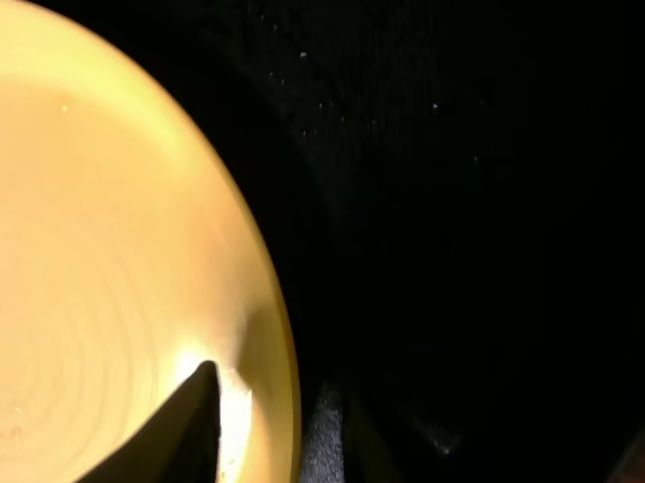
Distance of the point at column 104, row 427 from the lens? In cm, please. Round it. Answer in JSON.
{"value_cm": 11}
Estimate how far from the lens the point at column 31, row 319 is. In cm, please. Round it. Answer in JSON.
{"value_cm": 11}
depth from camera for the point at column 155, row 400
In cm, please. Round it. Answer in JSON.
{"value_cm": 11}
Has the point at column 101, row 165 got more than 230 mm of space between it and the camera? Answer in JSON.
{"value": false}
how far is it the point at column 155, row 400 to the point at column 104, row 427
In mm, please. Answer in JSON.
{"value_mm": 18}
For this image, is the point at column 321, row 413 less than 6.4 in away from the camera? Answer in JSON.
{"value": true}
